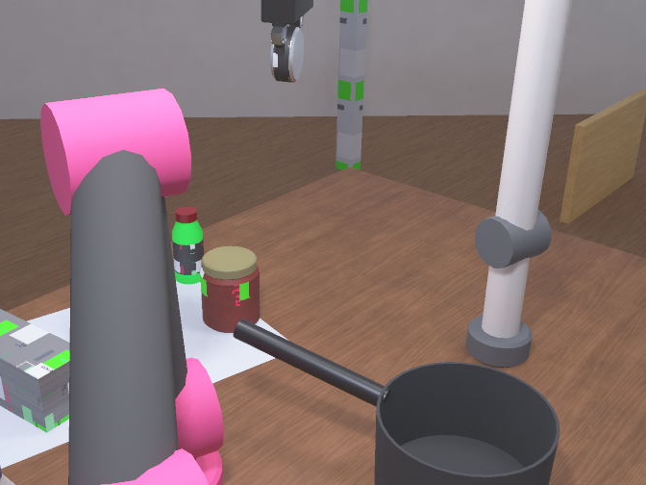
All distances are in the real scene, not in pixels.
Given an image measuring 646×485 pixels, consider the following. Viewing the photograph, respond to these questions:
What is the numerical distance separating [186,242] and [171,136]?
500mm

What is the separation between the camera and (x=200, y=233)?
113.7 centimetres

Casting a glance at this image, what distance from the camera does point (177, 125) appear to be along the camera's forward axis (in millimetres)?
644

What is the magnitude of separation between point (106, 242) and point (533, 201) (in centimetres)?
51.6

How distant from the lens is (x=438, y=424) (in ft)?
2.806

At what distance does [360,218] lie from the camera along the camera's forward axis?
4.516 ft

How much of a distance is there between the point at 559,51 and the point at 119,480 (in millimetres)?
613

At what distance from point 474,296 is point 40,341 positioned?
59.0 cm

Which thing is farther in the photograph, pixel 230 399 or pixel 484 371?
pixel 230 399

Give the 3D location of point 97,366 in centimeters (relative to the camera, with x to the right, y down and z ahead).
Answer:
(-14.8, 8.1, 52.2)

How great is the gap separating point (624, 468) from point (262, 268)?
1.919ft

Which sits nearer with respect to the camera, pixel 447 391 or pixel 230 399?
pixel 447 391

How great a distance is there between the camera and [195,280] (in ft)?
3.797

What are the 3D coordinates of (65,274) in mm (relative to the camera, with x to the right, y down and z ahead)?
(-898, 112, 2778)

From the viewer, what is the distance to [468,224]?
53.69 inches

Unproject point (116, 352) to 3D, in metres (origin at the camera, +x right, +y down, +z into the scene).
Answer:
(-0.136, 0.073, 0.526)

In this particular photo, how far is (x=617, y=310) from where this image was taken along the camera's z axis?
111.5cm

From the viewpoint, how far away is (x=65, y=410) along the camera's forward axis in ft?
2.854

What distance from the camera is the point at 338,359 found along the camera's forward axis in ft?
3.259

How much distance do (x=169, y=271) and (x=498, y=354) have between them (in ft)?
1.517
